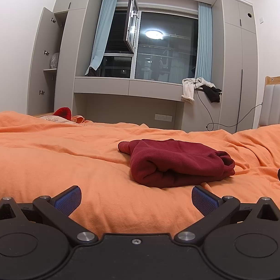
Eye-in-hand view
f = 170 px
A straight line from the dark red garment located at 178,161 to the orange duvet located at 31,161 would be 0.27 m long.
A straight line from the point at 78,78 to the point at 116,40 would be 1.04 m long.
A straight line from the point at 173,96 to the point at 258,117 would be 1.16 m long.
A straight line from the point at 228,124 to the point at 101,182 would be 2.09 m long.
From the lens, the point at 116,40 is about 2.42 m away.
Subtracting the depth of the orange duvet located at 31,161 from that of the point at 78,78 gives 1.67 m.
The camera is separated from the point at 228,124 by 1.96 m.
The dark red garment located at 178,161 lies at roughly 0.29 m from the camera.
